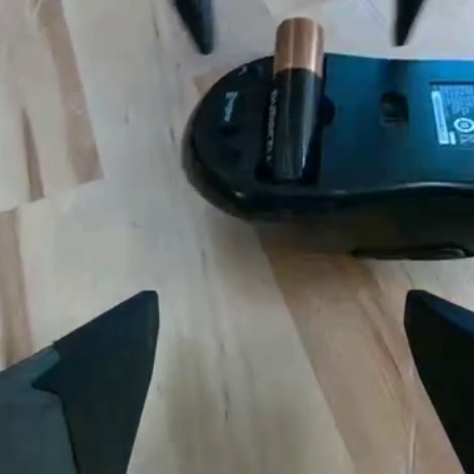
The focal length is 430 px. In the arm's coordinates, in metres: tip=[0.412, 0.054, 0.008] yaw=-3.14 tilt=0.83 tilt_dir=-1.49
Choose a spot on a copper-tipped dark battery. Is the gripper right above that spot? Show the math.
Copper-tipped dark battery: at (298, 58)
Where the gripper would land: (292, 332)
Offset right in the picture ~ 0.004 m
Offset up in the picture ~ 0.060 m
Picture right, in the arm's axes = (cos(yaw), sin(yaw)) = (cos(-3.14), sin(-3.14)) = (-1.000, -0.002)
Picture up, in the arm's axes = (-sin(yaw), cos(yaw)) = (0.002, -1.000)
Move = offset right * picture right + offset up * picture up = 0.004 * (-1.000, -0.002) + 0.060 * (0.002, -1.000) = (-0.004, -0.060) m
Target = tip + move = (0.412, 0.054) + (-0.004, -0.060) = (0.408, -0.006) m
Distance to move = sqrt((-0.004)**2 + (-0.060)**2) = 0.060 m
Lined up (within 0.02 m)? 0.060 >= 0.02, so no
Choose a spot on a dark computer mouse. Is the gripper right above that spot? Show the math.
Dark computer mouse: at (400, 157)
Where the gripper would land: (292, 332)
Offset right in the picture ~ 0.027 m
Offset up in the picture ~ 0.031 m
Picture right, in the arm's axes = (cos(yaw), sin(yaw)) = (cos(-3.14), sin(-3.14)) = (-1.000, -0.002)
Picture up, in the arm's axes = (-sin(yaw), cos(yaw)) = (0.002, -1.000)
Move = offset right * picture right + offset up * picture up = 0.027 * (-1.000, -0.002) + 0.031 * (0.002, -1.000) = (-0.027, -0.031) m
Target = tip + move = (0.412, 0.054) + (-0.027, -0.031) = (0.385, 0.023) m
Distance to move = sqrt((-0.027)**2 + (-0.031)**2) = 0.041 m
Lined up (within 0.02 m)? 0.041 >= 0.02, so no
